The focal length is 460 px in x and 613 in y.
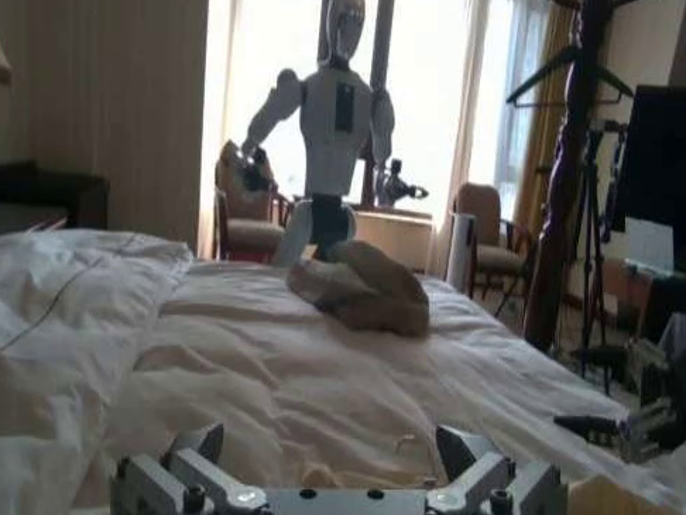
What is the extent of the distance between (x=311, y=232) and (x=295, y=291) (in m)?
0.470

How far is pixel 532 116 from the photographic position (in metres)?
5.024

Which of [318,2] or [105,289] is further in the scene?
[318,2]

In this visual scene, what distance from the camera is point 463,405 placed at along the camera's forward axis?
0.892 meters

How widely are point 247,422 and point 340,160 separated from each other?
1.298 metres

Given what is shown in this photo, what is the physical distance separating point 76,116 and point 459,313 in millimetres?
2778

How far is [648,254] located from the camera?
3342 millimetres

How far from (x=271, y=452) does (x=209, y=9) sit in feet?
10.086

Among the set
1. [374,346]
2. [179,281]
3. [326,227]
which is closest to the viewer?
[374,346]

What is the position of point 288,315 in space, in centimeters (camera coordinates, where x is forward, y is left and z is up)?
(122.9, 14.9, -11.7)

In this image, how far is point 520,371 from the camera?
1.083 metres

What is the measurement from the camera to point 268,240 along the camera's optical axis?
10.984 ft

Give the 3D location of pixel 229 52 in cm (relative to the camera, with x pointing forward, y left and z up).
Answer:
(416.5, 104.2, 139.6)

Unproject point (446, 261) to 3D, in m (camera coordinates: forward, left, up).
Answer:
(4.806, -1.053, -0.036)

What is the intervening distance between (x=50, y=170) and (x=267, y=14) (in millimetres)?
2273

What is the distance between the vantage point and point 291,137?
4452 mm

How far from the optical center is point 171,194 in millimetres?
3217

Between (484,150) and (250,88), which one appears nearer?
(250,88)

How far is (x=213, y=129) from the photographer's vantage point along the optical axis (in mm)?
3785

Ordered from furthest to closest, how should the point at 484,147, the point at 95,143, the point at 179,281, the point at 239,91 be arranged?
the point at 484,147 → the point at 239,91 → the point at 95,143 → the point at 179,281

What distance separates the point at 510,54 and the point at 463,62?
0.556 meters

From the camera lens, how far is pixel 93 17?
2.979 metres

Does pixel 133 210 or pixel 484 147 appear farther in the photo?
pixel 484 147
